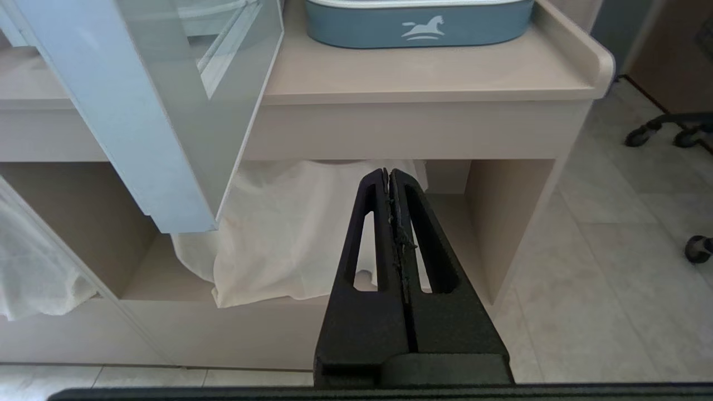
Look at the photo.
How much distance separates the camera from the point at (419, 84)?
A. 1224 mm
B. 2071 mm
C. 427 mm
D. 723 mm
C
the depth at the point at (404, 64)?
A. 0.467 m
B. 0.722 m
A
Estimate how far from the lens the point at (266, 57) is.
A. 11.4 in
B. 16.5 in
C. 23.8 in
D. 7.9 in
B
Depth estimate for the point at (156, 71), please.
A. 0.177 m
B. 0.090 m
A
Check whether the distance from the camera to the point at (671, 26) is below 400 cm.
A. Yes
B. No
A
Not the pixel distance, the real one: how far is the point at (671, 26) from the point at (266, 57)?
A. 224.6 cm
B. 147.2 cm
A
